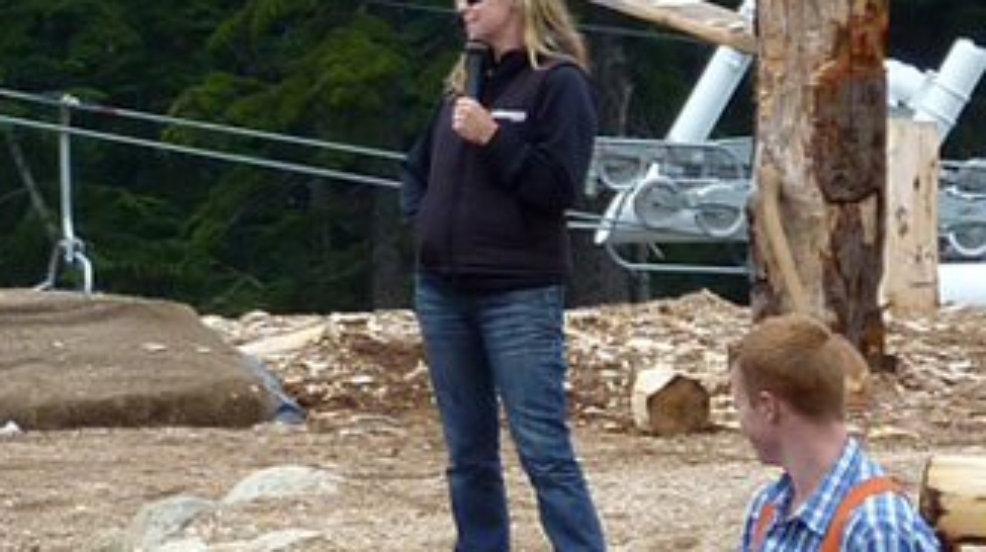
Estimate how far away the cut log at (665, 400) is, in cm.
2164.1
